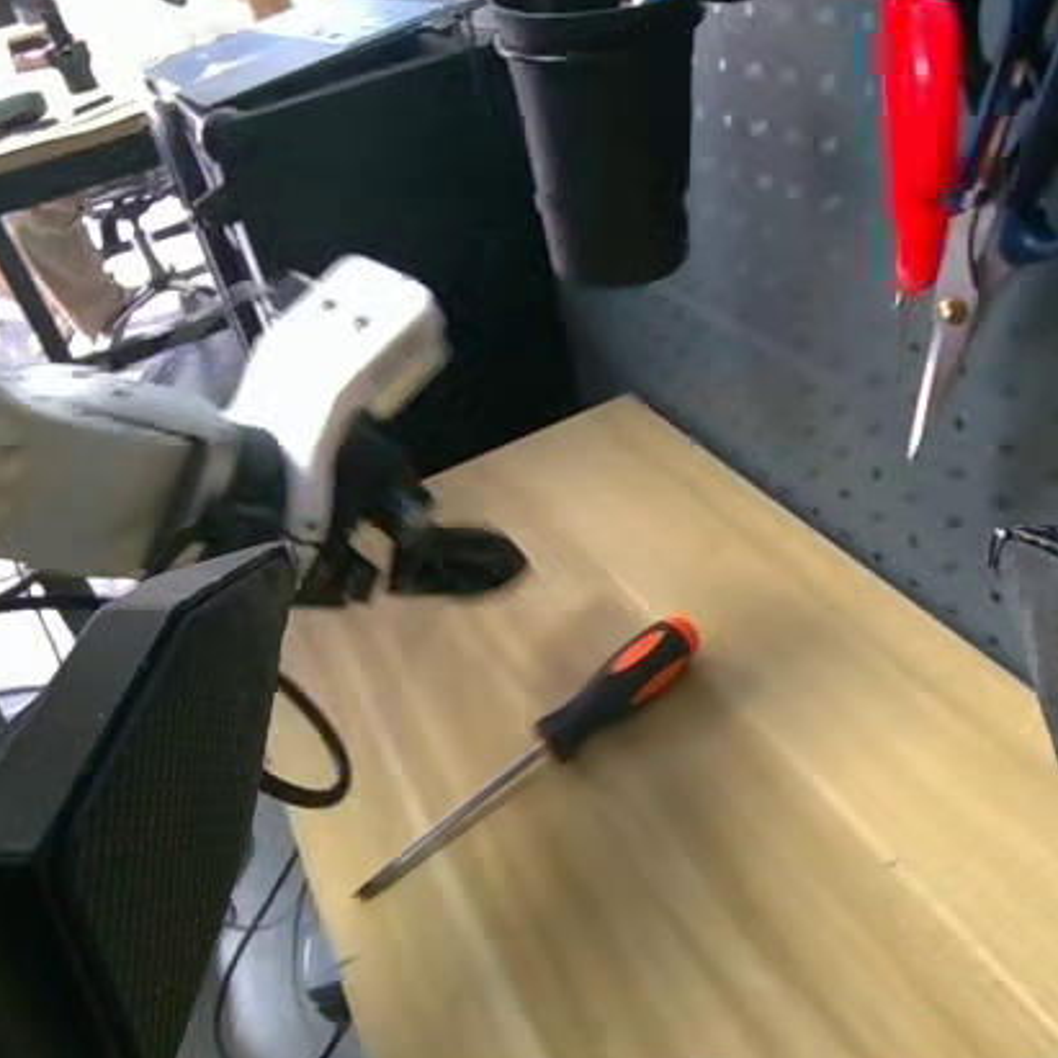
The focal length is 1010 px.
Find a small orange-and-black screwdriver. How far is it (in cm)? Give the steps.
Position in the image: (655, 660)
Edges: (359, 897), (695, 628)
Size in the image = √((695 - 359)² + (897 - 628)²) = 430 px
True size ≈ 18.0 cm
Distance from the camera = focal length × true size / size in the image = 1010 × 18.0 / 430 = 42.3 cm
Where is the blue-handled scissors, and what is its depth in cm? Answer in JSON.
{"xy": [1025, 86], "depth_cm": 27.8}
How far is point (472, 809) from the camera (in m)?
0.420
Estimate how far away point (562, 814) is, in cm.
40.9
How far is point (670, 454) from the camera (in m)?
0.609
